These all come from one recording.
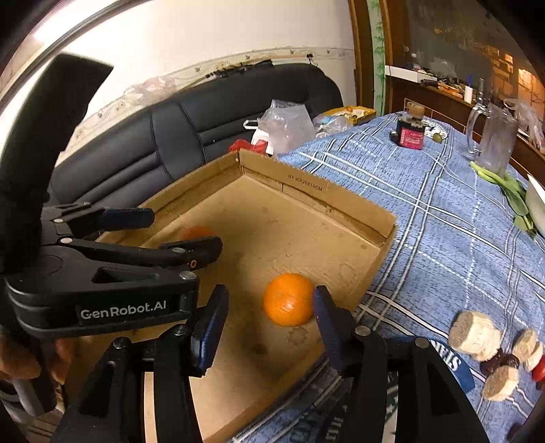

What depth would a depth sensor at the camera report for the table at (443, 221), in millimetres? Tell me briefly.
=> Maybe 179 mm.
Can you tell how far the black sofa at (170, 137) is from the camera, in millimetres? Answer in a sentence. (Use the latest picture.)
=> I'd estimate 777 mm.
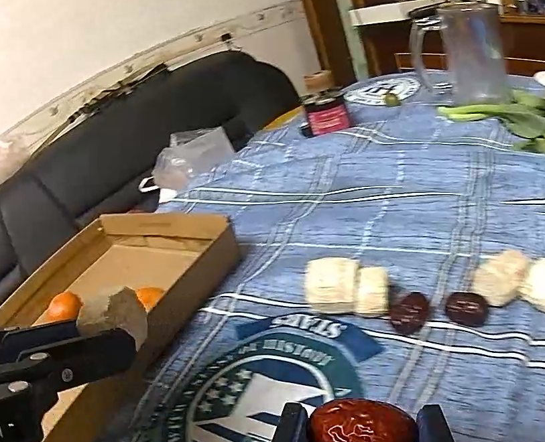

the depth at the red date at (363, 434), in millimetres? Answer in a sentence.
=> It's 100 mm away.
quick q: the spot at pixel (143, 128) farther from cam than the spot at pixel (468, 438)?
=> yes
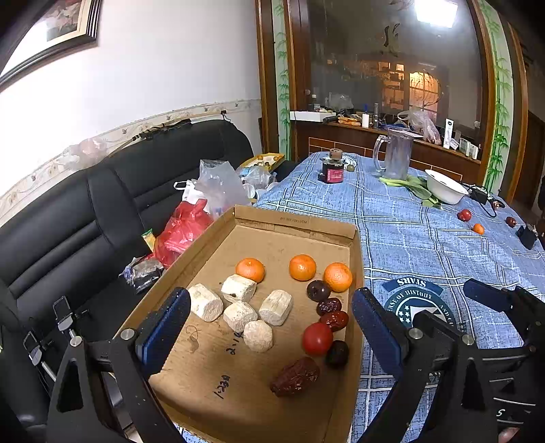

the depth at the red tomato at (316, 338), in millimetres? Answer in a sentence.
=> I'd estimate 162 mm.
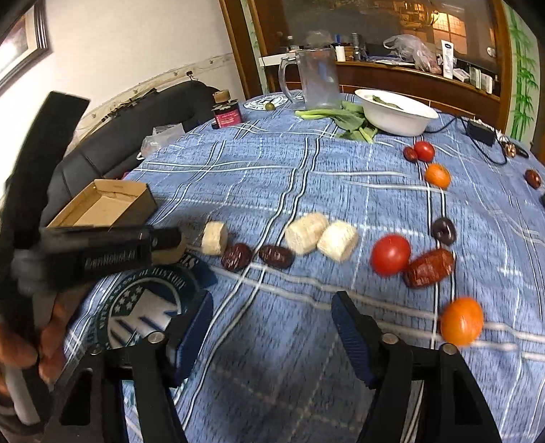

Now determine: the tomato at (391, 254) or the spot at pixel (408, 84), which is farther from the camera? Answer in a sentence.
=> The spot at pixel (408, 84) is the more distant one.
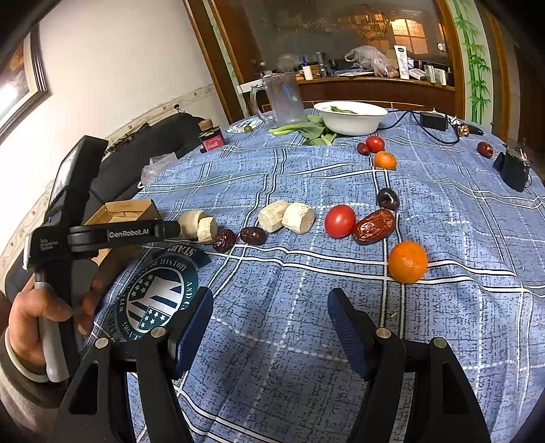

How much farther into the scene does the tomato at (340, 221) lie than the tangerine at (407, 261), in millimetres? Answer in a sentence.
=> Depth difference is 52 mm.
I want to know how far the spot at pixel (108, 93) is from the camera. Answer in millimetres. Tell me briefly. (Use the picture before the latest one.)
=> 859 mm.
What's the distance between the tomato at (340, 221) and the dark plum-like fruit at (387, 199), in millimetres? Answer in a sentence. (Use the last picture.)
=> I'd say 65 mm.
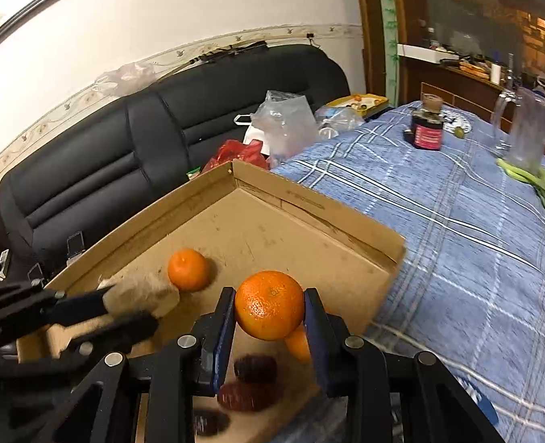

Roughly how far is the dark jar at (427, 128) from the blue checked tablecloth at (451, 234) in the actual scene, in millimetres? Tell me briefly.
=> Estimated: 192 mm.
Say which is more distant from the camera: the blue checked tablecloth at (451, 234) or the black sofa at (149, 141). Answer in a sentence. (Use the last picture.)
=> The black sofa is the more distant one.
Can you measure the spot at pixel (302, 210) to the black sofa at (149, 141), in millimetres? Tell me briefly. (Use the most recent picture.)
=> About 824 mm, straight-line.
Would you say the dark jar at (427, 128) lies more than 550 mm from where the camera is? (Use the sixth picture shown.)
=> no
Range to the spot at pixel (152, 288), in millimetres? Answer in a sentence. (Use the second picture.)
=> It's roughly 292 mm from the lens.
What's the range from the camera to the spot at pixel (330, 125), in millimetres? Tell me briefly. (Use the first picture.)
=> 805 mm or so.
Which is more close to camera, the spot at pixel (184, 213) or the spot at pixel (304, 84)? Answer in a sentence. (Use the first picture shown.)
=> It looks like the spot at pixel (184, 213) is nearer.
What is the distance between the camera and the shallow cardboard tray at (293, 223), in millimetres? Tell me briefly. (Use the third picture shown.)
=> Estimated at 325 mm.
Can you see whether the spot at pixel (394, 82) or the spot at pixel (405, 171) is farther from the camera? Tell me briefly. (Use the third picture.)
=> The spot at pixel (394, 82), by depth.
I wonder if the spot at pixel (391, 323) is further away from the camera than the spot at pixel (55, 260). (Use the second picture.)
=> no
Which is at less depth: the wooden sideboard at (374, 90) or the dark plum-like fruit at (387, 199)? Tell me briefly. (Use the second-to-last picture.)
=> Looks like the dark plum-like fruit.
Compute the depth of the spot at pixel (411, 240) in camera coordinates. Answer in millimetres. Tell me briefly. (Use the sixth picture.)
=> 207 mm.
